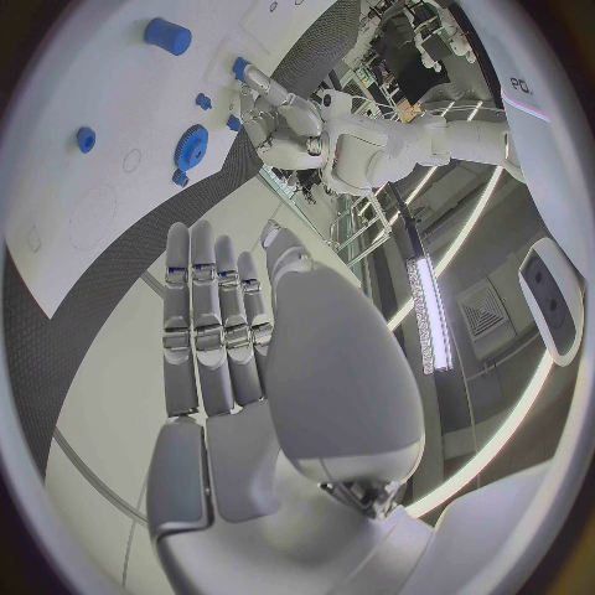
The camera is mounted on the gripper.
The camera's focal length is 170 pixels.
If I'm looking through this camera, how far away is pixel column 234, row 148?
0.335 m
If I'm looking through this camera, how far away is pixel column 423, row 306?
0.541 m
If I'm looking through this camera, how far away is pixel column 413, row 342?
2.122 m
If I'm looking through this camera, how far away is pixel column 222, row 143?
0.268 m
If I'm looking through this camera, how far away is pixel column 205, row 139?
0.189 m
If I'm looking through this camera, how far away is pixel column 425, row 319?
0.524 m
